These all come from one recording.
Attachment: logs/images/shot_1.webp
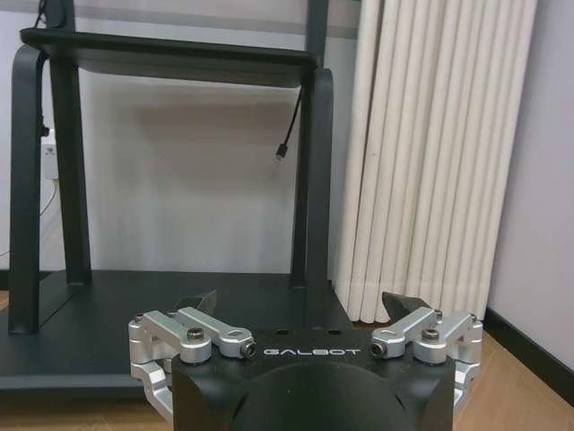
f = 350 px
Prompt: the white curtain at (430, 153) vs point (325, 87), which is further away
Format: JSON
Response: {"answer": "white curtain at (430, 153)"}

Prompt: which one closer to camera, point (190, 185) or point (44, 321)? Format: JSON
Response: {"answer": "point (44, 321)"}

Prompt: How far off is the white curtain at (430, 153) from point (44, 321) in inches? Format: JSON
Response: {"answer_in": 34}

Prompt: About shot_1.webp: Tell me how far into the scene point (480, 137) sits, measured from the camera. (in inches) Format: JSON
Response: {"answer_in": 30}

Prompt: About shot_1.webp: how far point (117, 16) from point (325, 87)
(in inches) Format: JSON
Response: {"answer_in": 21}

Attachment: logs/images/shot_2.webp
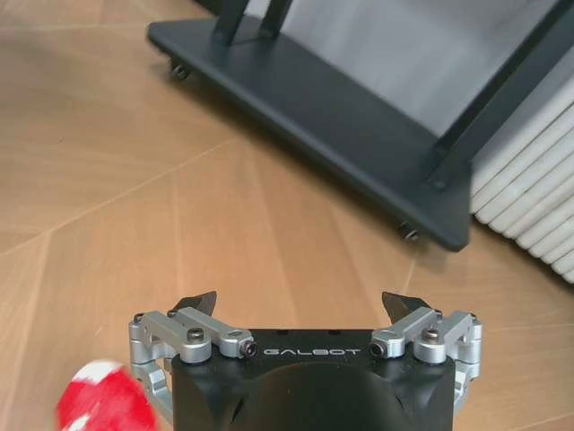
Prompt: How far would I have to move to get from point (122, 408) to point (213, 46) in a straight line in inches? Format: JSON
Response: {"answer_in": 25}

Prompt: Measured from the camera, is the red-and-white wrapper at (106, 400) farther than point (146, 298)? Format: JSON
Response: {"answer": false}

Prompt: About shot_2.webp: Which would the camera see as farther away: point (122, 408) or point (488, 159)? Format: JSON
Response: {"answer": "point (488, 159)"}

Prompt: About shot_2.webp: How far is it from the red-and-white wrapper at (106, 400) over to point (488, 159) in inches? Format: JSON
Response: {"answer_in": 33}

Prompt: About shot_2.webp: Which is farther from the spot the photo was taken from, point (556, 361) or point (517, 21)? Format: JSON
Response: {"answer": "point (517, 21)"}

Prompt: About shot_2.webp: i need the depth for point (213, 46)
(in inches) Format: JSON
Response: {"answer_in": 27}

